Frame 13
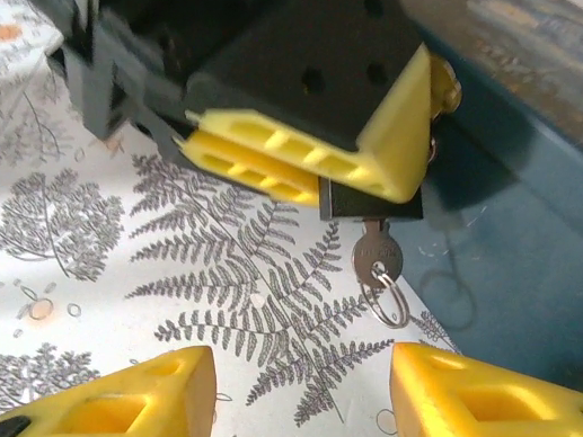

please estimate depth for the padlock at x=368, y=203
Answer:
~123 mm
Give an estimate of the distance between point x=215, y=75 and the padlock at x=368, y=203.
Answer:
~59 mm
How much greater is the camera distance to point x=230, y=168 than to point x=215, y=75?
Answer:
~43 mm
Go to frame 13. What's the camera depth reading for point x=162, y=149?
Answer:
~125 mm
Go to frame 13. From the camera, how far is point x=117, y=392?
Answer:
~72 mm
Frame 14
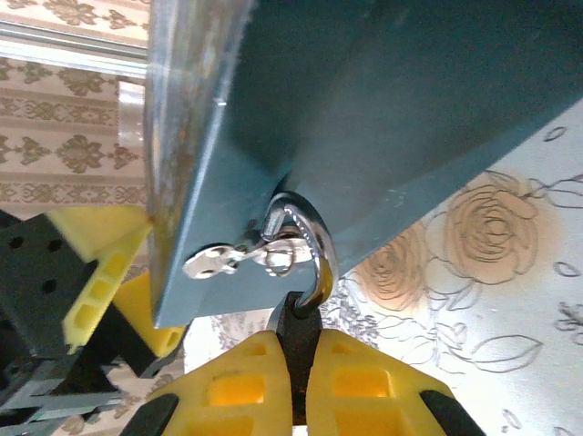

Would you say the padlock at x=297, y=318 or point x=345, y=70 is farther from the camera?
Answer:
the padlock at x=297, y=318
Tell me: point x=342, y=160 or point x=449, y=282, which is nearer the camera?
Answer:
point x=342, y=160
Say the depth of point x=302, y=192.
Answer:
~81 mm
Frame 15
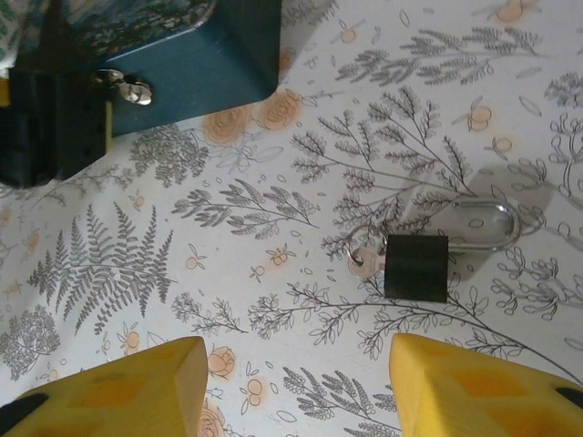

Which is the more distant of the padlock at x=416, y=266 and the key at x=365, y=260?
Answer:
the key
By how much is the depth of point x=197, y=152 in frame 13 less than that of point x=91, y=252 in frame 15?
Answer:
160 mm
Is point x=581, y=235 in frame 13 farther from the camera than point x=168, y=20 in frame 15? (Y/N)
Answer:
N
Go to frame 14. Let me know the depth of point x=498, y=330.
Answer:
~90 mm
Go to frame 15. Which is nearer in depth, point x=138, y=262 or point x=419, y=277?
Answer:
point x=419, y=277
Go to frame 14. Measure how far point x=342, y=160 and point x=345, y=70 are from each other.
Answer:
~22 mm
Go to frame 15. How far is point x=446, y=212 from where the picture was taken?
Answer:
~177 mm
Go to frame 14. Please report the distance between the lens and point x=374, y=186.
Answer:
~85 mm
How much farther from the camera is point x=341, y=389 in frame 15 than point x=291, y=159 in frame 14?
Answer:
107 mm
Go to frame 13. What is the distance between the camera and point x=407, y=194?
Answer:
~120 mm
